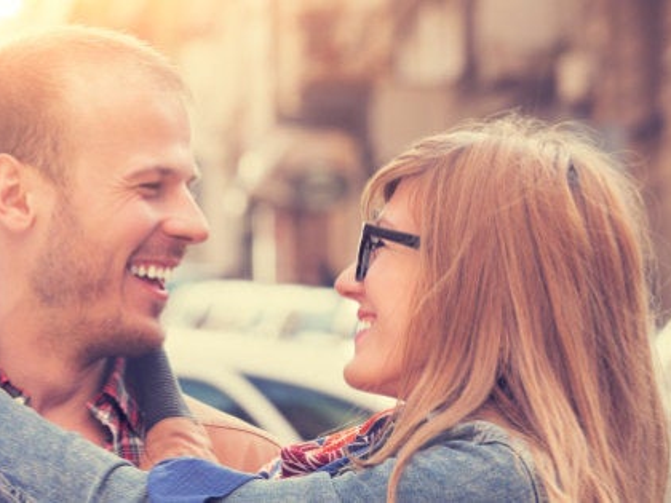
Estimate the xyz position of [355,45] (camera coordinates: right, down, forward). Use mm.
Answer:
(396, -4085, 33592)

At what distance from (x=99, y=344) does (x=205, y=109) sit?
5408cm

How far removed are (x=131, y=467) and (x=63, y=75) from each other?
28.8 inches

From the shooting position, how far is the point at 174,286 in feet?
60.9

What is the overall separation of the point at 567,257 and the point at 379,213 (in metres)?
0.43

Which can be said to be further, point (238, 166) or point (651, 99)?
point (238, 166)

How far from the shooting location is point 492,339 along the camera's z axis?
9.29 ft

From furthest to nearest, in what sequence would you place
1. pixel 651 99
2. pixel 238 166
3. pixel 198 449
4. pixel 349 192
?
1. pixel 238 166
2. pixel 349 192
3. pixel 651 99
4. pixel 198 449

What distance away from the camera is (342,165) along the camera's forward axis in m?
33.4

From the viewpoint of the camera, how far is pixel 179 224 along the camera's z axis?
3.12 meters

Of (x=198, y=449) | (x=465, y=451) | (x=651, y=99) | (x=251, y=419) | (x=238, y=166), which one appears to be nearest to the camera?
(x=465, y=451)

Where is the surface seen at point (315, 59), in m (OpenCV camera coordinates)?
(-0.40, -3.81, 33.67)

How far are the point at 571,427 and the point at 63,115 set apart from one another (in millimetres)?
1069

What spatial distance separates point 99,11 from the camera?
58567mm

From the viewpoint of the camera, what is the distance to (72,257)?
10.0 feet

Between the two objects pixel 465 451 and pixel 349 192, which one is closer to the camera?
pixel 465 451

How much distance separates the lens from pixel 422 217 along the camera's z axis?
3019mm

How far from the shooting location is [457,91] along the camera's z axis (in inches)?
1122

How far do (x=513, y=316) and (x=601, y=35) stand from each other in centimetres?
2204

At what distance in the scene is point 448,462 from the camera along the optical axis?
8.55 feet

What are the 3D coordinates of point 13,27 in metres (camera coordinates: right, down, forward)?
(-0.69, -0.48, 3.66)

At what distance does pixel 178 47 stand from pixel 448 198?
5778 cm

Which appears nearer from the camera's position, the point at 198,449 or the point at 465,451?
the point at 465,451
